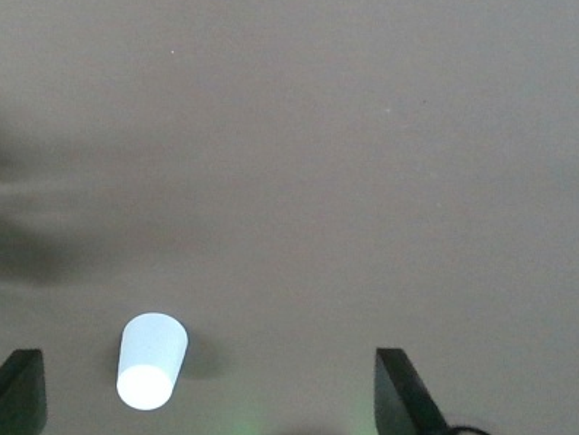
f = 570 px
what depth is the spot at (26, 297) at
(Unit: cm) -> 62.5
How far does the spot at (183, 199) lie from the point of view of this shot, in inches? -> 23.4
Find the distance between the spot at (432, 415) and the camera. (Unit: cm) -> 12.3
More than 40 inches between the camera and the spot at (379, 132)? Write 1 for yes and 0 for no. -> 0
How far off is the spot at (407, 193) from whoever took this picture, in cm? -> 61.9
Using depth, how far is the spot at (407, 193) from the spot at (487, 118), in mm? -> 111
